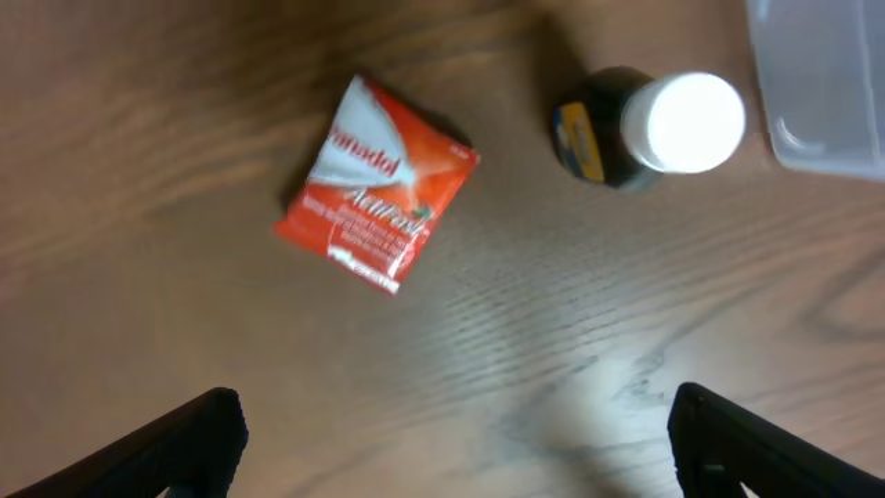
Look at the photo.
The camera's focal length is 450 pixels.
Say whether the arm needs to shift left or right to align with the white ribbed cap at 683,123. right
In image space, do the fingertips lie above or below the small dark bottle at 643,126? below
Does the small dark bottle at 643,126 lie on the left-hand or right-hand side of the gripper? right
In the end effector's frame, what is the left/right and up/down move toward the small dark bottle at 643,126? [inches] right: 2.5 inches and up: 1.8 inches
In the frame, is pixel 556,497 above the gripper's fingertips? no
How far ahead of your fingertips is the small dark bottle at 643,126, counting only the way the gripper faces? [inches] roughly 2.8 inches
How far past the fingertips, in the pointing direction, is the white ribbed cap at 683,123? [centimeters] roughly 6.9 centimeters
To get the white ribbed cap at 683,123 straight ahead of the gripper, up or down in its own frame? up
